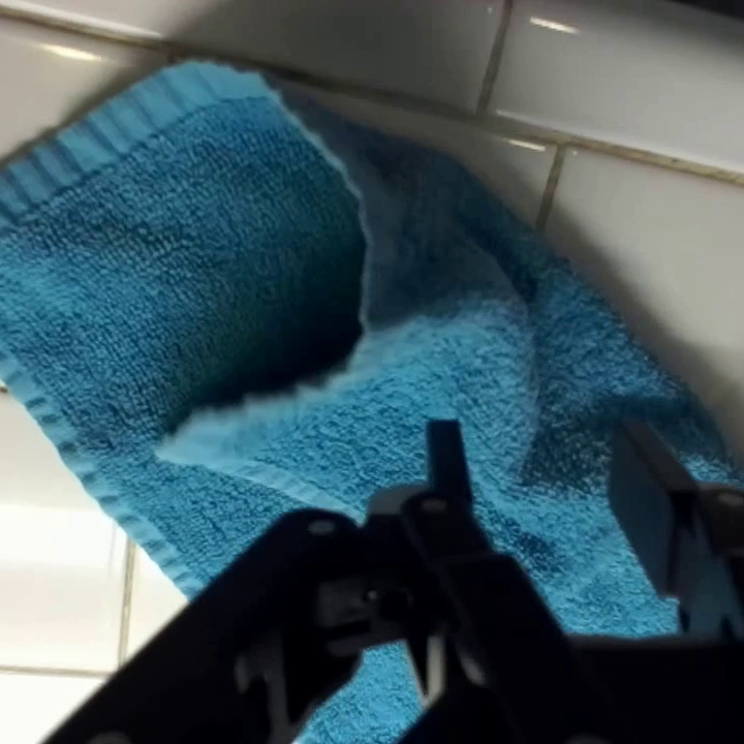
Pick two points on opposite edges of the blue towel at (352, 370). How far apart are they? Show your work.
Real size ≈ 15.8 cm
Edge pixels: (156, 560), (513, 215)
Size in the image = √((513 - 156)² + (560 - 215)²) = 496 px
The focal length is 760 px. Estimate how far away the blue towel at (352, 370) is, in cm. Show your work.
Depth = focal length × real size / size in the image = 760 × 15.8 / 496 = 24.2 cm
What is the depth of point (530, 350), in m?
0.219
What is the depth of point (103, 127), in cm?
20.1
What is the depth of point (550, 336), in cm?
22.8
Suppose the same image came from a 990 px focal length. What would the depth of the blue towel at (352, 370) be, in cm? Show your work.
Depth = focal length × real size / size in the image = 990 × 15.8 / 496 = 31.5 cm
